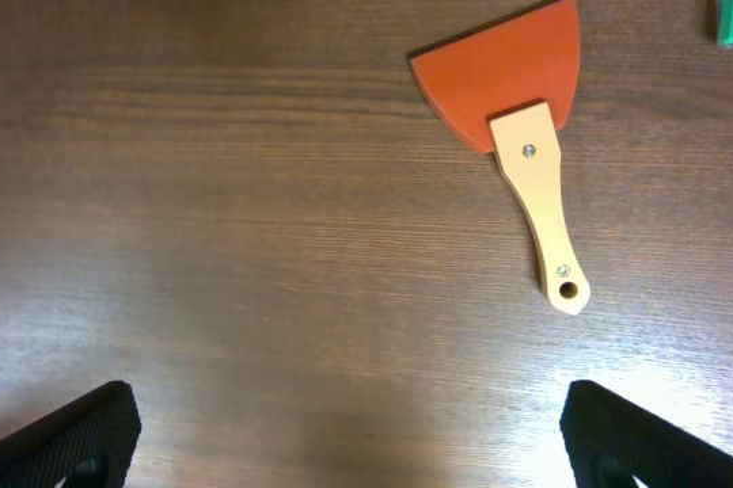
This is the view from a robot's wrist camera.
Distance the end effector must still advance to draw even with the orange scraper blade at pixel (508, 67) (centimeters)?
about 21.1 cm
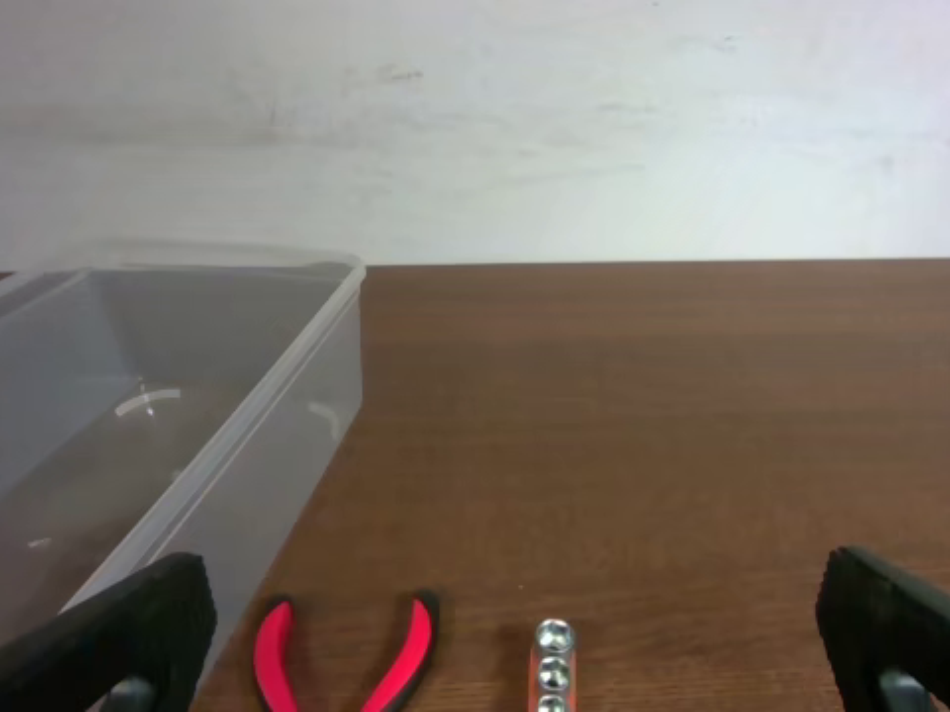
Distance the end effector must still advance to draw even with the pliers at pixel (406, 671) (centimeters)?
about 10.0 cm
